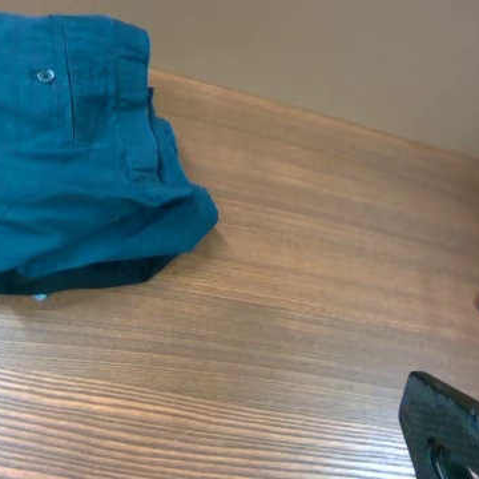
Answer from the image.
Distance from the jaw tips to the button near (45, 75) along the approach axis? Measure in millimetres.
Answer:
roughly 369mm
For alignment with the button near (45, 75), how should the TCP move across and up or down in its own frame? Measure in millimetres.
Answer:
145mm to the left, then 33mm up
